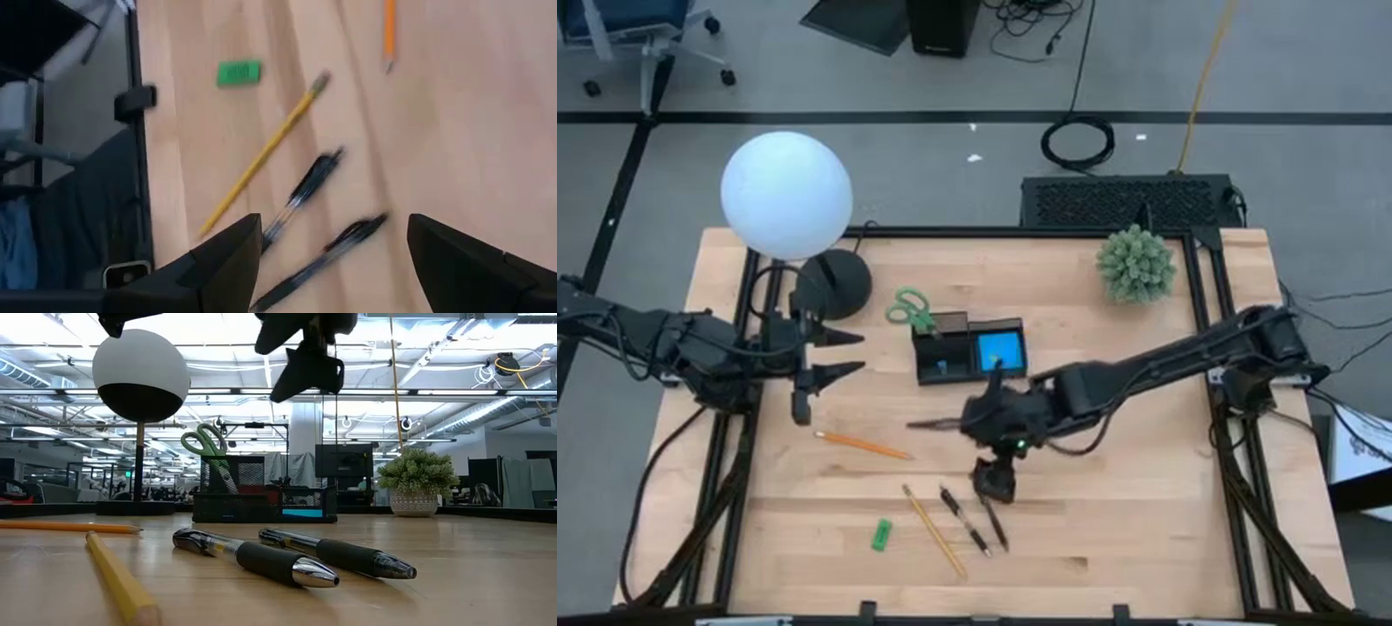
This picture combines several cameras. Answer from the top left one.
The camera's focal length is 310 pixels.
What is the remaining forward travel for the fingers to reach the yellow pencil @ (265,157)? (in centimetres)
16.0

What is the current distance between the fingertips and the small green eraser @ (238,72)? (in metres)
0.220

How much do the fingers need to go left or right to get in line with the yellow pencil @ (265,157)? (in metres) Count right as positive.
-0.044

